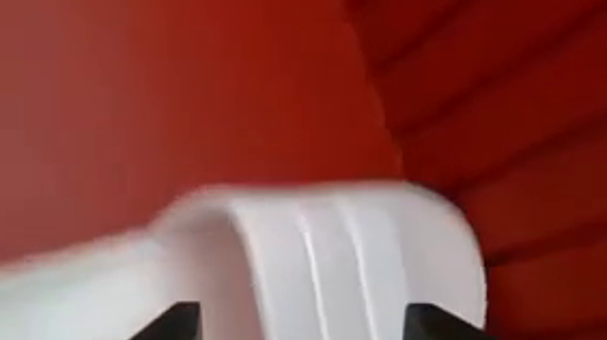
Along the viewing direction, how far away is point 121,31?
Estimated at 25.8 centimetres.
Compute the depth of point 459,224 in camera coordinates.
27.5 centimetres from the camera.
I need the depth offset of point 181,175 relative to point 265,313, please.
by 5.4 centimetres
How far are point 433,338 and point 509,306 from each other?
Approximately 19.1 centimetres.
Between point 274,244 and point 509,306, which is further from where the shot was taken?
Point 509,306 is further.
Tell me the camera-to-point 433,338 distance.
I'd say 9.1 centimetres.
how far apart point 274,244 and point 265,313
Close to 2.0 centimetres.
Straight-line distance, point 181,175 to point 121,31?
Around 6.0 centimetres.
